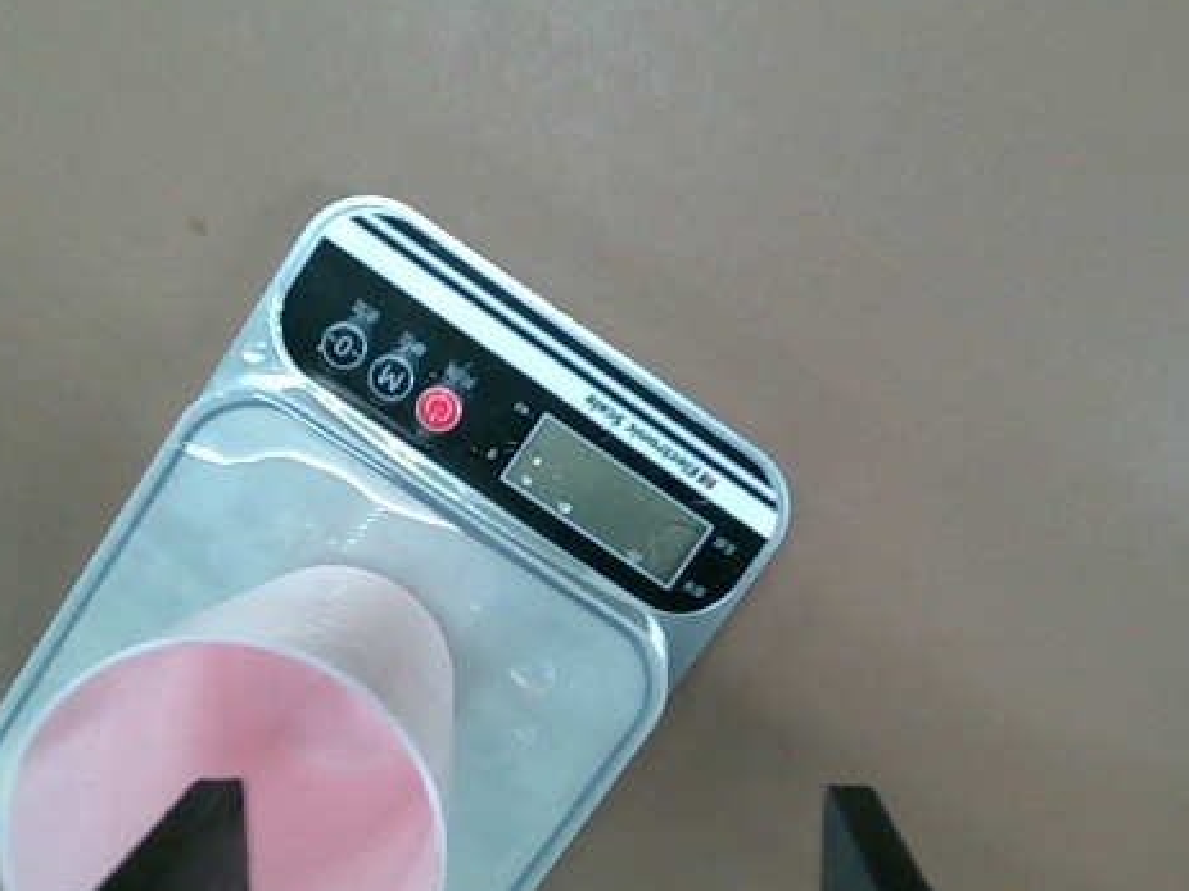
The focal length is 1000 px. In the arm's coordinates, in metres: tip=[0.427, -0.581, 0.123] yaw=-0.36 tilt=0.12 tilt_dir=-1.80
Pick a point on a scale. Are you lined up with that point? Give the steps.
Scale: at (407, 422)
Going straight down, the gripper lands at: (555, 598)
Error right in the image ≈ -0.038 m
Error up in the image ≈ 0.044 m
Image right, in the arm's axes = (cos(yaw), sin(yaw)) = (cos(-0.36), sin(-0.36)) = (0.936, -0.352)
Image up, in the arm's axes = (-sin(yaw), cos(yaw)) = (0.352, 0.936)
Move = error right * image right + error up * image up = -0.038 * (0.936, -0.352) + 0.044 * (0.352, 0.936) = (-0.020, 0.055) m
New position = tip + move = (0.427, -0.581) + (-0.020, 0.055) = (0.407, -0.526) m
Length of the move = sqrt((-0.020)^2 + 0.055^2) = 0.059 m
Lined up (within 0.02 m)? 0.059 >= 0.02, so no
